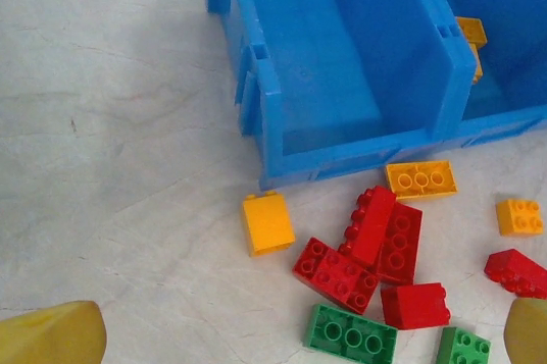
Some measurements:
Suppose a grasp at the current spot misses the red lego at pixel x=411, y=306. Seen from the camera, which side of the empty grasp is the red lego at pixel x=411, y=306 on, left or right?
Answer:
right
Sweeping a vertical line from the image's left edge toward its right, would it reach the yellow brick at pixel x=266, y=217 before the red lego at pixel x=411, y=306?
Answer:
yes
